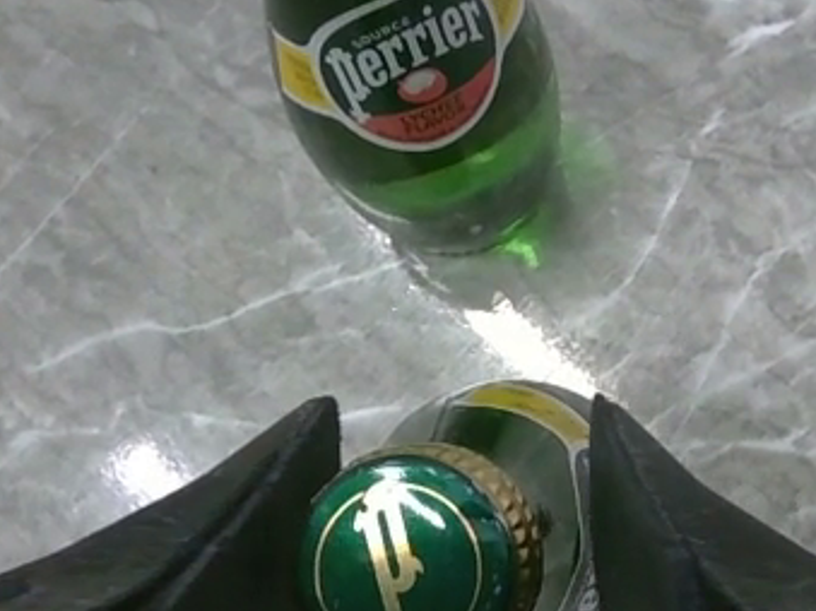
> How far is it from the fingertips to the green cap located at (422, 552)?
roughly 1.9 inches
> How far is it from the fingertips to the bottle located at (412, 61)?
roughly 2.9 inches
